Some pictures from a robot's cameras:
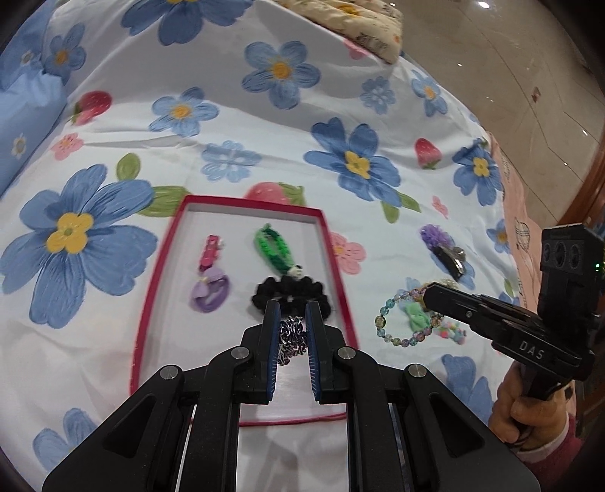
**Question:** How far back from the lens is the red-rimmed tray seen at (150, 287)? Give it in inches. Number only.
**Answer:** 8

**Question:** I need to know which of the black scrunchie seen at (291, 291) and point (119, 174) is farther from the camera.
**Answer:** point (119, 174)

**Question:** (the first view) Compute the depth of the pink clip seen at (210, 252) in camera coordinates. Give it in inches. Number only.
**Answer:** 11

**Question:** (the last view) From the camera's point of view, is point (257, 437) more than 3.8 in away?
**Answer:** Yep.

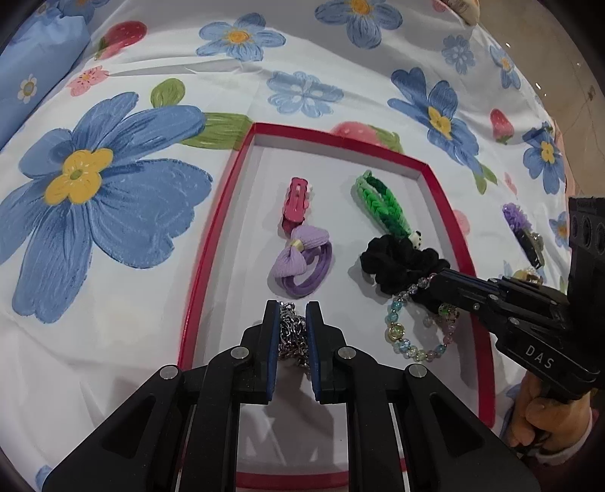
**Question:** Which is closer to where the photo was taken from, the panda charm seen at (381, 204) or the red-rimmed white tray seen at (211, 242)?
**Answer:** red-rimmed white tray

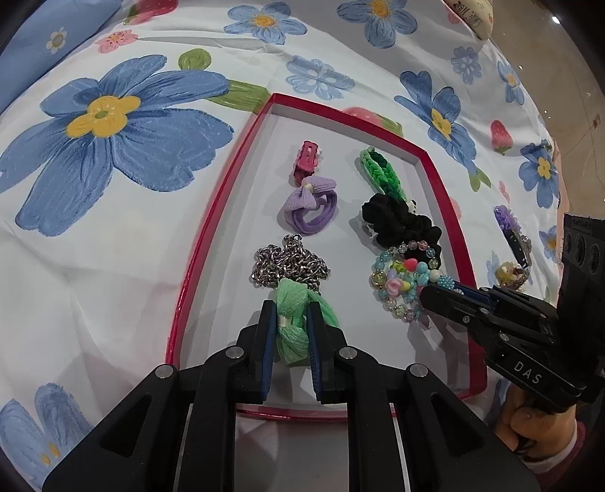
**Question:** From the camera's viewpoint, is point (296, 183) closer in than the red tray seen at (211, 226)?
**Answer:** Nope.

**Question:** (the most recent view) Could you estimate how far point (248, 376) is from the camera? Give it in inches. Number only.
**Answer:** 3

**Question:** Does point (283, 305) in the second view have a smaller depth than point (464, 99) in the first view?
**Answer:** Yep.

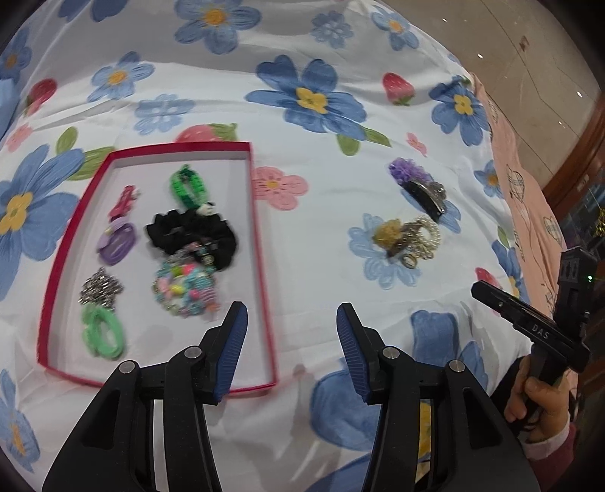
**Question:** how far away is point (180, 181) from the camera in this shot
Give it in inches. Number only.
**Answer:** 10

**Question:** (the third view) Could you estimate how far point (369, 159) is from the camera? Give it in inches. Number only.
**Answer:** 9

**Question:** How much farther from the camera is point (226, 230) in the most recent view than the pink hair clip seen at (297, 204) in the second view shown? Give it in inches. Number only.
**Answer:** 1

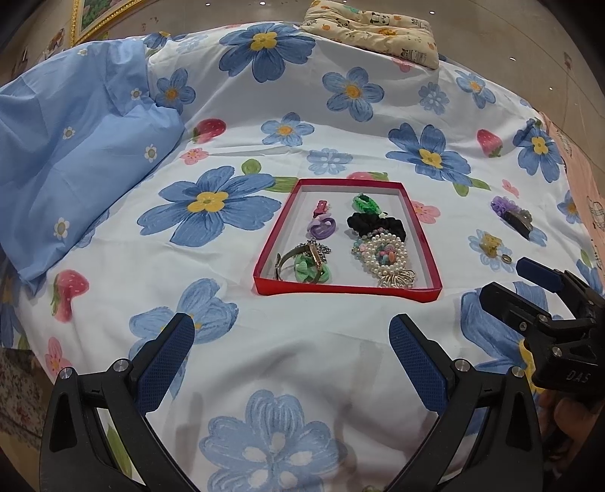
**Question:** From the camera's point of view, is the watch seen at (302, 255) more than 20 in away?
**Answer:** Nope.

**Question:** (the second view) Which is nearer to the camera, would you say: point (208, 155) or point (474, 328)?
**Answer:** point (474, 328)

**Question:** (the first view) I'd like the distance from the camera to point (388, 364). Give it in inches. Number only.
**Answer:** 9

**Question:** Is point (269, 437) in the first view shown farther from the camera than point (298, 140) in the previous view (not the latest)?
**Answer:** Nope.

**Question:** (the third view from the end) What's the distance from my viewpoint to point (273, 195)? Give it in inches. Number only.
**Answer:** 7

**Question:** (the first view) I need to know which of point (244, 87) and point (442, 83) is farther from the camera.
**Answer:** point (442, 83)

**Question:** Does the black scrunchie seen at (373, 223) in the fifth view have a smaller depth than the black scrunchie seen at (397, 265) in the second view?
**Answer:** Nope.

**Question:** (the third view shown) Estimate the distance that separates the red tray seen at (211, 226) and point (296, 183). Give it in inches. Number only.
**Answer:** 4

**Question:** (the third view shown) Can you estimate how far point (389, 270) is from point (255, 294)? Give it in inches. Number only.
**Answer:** 4

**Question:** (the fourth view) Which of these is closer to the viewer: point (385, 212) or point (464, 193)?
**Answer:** point (385, 212)

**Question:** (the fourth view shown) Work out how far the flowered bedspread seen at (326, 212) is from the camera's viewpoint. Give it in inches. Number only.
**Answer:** 11

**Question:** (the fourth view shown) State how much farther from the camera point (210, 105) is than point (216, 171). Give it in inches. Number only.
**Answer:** 2

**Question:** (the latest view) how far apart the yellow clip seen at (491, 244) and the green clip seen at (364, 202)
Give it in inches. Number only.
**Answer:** 10

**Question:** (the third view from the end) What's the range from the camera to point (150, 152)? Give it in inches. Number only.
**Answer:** 6

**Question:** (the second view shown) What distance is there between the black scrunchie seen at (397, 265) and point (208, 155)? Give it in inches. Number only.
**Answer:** 7

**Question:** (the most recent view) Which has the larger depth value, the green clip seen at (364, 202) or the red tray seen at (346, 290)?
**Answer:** green clip

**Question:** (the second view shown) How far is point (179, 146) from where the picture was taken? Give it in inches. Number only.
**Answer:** 7

